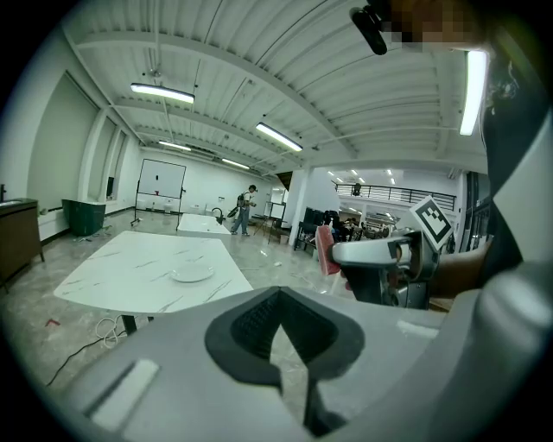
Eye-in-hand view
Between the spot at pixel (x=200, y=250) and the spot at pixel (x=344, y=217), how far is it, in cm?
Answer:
651 cm
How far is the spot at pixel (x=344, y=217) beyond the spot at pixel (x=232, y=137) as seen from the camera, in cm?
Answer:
249 cm
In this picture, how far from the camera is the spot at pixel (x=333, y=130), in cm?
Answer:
215 cm
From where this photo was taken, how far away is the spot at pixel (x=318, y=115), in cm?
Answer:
187 cm
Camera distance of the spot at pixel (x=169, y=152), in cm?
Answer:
388 cm
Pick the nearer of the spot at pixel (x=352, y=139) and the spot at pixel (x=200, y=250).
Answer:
the spot at pixel (x=200, y=250)
